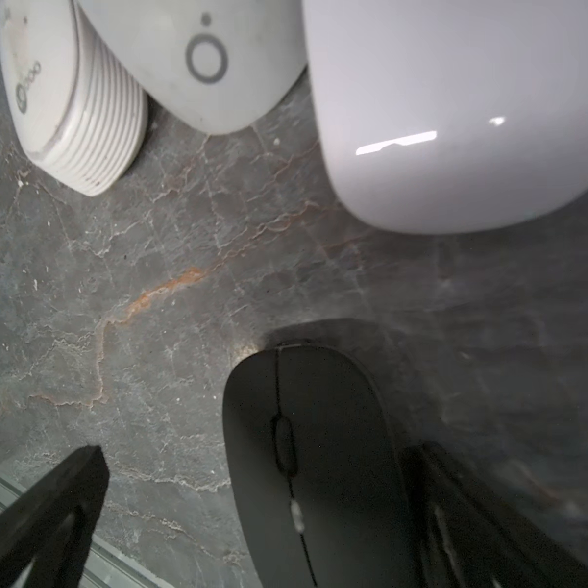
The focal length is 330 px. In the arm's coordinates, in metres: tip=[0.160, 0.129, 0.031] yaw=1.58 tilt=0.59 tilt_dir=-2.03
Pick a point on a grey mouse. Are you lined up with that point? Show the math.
Grey mouse: pixel (196, 56)
Going straight down, the gripper lands at: (271, 458)
Offset right in the picture ≈ -0.023 m
Offset up in the picture ≈ 0.106 m
Picture right, in the arm's axes = (cos(yaw), sin(yaw)) = (cos(1.58), sin(1.58)) = (-0.009, 1.000)
Picture up, in the arm's axes = (-sin(yaw), cos(yaw)) = (-1.000, -0.009)
Move = offset right × picture right + offset up × picture up = -0.023 × (-0.009, 1.000) + 0.106 × (-1.000, -0.009) = (-0.106, -0.024) m
Goal = tip + move = (0.160, 0.129) + (-0.106, -0.024) = (0.054, 0.105) m
Length of the move = √((-0.106)² + (-0.024)²) = 0.109 m
Lined up (within 0.02 m)? 0.109 ≥ 0.02, so no
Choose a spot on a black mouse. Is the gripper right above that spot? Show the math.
Black mouse: pixel (304, 402)
Going straight down, the gripper lands at: (271, 458)
Offset right in the picture ≈ 0.009 m
Offset up in the picture ≈ 0.018 m
Picture right, in the arm's axes = (cos(yaw), sin(yaw)) = (cos(1.58), sin(1.58)) = (-0.009, 1.000)
Picture up, in the arm's axes = (-sin(yaw), cos(yaw)) = (-1.000, -0.009)
Move = offset right × picture right + offset up × picture up = 0.009 × (-0.009, 1.000) + 0.018 × (-1.000, -0.009) = (-0.018, 0.009) m
Goal = tip + move = (0.160, 0.129) + (-0.018, 0.009) = (0.142, 0.138) m
Length of the move = √((-0.018)² + 0.009²) = 0.02012 m
Lined up (within 0.02 m)? 0.02012 ≥ 0.02, so no
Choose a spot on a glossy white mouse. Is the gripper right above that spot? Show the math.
Glossy white mouse: pixel (472, 112)
Going straight down, the gripper lands at: (271, 458)
Offset right in the picture ≈ 0.042 m
Offset up in the picture ≈ 0.087 m
Picture right, in the arm's axes = (cos(yaw), sin(yaw)) = (cos(1.58), sin(1.58)) = (-0.009, 1.000)
Picture up, in the arm's axes = (-sin(yaw), cos(yaw)) = (-1.000, -0.009)
Move = offset right × picture right + offset up × picture up = 0.042 × (-0.009, 1.000) + 0.087 × (-1.000, -0.009) = (-0.087, 0.041) m
Goal = tip + move = (0.160, 0.129) + (-0.087, 0.041) = (0.073, 0.170) m
Length of the move = √((-0.087)² + 0.041²) = 0.096 m
Lined up (within 0.02 m)? 0.096 ≥ 0.02, so no
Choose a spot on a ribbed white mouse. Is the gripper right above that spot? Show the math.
Ribbed white mouse: pixel (69, 101)
Going straight down, the gripper lands at: (271, 458)
Offset right in the picture ≈ -0.077 m
Offset up in the picture ≈ 0.102 m
Picture right, in the arm's axes = (cos(yaw), sin(yaw)) = (cos(1.58), sin(1.58)) = (-0.009, 1.000)
Picture up, in the arm's axes = (-sin(yaw), cos(yaw)) = (-1.000, -0.009)
Move = offset right × picture right + offset up × picture up = -0.077 × (-0.009, 1.000) + 0.102 × (-1.000, -0.009) = (-0.101, -0.078) m
Goal = tip + move = (0.160, 0.129) + (-0.101, -0.078) = (0.059, 0.051) m
Length of the move = √((-0.101)² + (-0.078)²) = 0.128 m
Lined up (within 0.02 m)? 0.128 ≥ 0.02, so no
